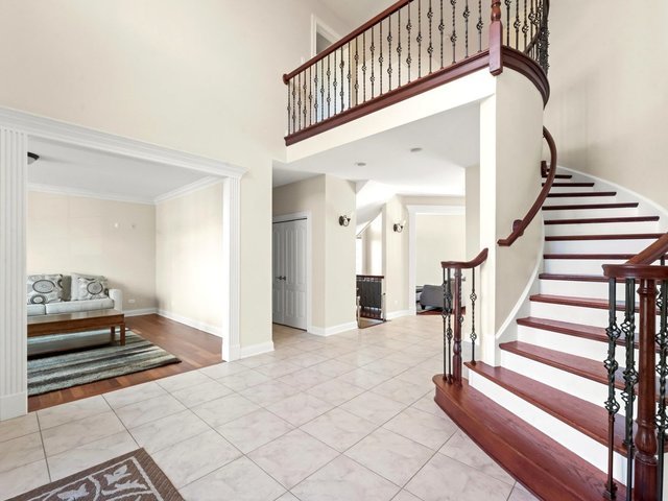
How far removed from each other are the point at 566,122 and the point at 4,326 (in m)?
7.19

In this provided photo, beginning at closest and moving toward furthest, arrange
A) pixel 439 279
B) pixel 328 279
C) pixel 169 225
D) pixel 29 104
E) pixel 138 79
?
pixel 29 104, pixel 138 79, pixel 328 279, pixel 169 225, pixel 439 279

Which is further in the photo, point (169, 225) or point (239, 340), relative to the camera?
point (169, 225)

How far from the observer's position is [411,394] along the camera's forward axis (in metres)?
3.01

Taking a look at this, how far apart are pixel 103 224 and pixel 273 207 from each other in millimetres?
3606

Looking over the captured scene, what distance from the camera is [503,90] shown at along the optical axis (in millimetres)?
2672

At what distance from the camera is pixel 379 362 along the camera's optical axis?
12.8 feet

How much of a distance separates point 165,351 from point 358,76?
20.7ft

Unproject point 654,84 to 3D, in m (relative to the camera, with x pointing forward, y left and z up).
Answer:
(3.78, -3.82, 1.98)

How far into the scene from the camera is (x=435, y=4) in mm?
5707

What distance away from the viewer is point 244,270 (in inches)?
163

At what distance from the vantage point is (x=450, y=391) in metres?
2.58

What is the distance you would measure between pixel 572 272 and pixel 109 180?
658 cm

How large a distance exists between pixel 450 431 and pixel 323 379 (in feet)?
4.66

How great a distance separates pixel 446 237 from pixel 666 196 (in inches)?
245

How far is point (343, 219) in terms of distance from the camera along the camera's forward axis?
5.46m

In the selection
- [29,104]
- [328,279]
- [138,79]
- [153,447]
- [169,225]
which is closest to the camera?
[153,447]

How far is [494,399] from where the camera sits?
2.37 meters

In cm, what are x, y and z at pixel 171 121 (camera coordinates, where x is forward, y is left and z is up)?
(355, 181, 144)

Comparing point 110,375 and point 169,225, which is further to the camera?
point 169,225

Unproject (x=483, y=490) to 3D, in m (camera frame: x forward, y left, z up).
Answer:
(1.76, -0.83, -1.33)

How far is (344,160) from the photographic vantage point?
14.7 feet

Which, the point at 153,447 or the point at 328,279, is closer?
the point at 153,447
